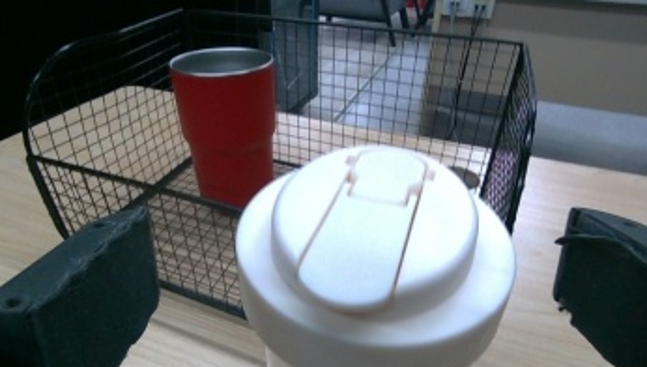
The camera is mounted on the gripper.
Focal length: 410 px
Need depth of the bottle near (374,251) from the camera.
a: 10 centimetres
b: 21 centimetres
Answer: a
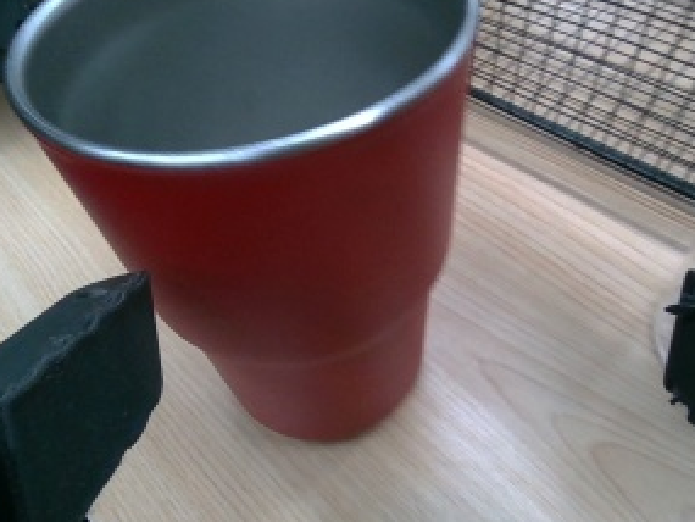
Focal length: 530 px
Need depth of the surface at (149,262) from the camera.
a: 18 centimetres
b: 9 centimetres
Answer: b
